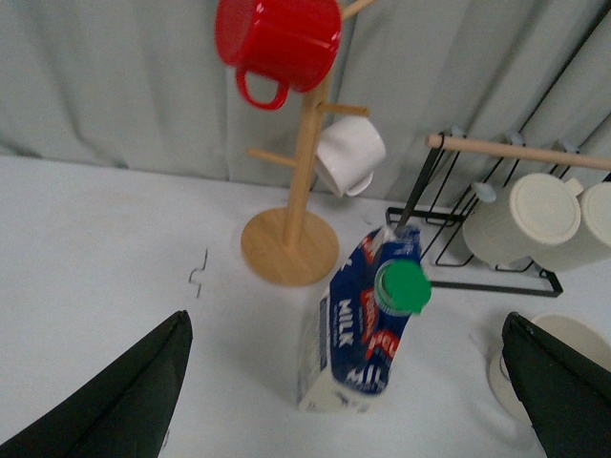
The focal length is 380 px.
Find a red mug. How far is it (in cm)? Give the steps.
Location: (281, 40)
Opposite edges: (220, 54), (335, 54)
Size in the image = 335 - 220 = 115 px
Real size ≈ 8.4 cm
Distance from the camera = focal length * real size / size in the image = 380 * 8.4 / 115 = 27.8 cm
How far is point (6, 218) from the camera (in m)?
0.472
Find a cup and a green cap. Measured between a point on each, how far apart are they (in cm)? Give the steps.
Cup: at (350, 145), depth ≈ 39.1 cm
Green cap: at (406, 285), depth ≈ 21.8 cm
Difference across the image ≈ 12.2 cm
Depth difference = 39.1 - 21.8 = 17.3 cm
Total distance = sqrt(difference across the image^2 + depth difference^2) = sqrt(12.2^2 + 17.3^2) = 21.2 cm
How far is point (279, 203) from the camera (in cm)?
55.4
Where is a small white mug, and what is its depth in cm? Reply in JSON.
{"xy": [588, 247], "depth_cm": 39.0}
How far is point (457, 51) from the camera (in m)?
0.397
